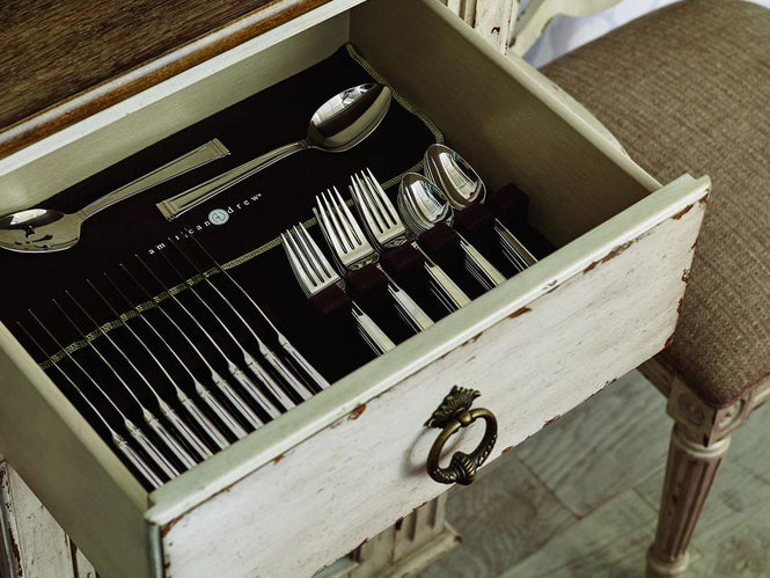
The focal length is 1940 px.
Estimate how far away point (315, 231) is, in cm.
154.2
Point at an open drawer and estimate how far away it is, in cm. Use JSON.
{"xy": [380, 402], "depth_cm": 131.4}
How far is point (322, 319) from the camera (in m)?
1.445
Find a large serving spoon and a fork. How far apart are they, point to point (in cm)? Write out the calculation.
Large serving spoon: at (68, 225), depth ≈ 152.5 cm
Fork: at (398, 234), depth ≈ 153.0 cm
Offset across the image ≈ 26.0 cm
Depth offset = 153.0 − 152.5 = 0.5 cm
Distance = √(offset across the image² + depth offset²) = √(26.0² + 0.5²) = 26.0 cm
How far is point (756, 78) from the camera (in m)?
1.979
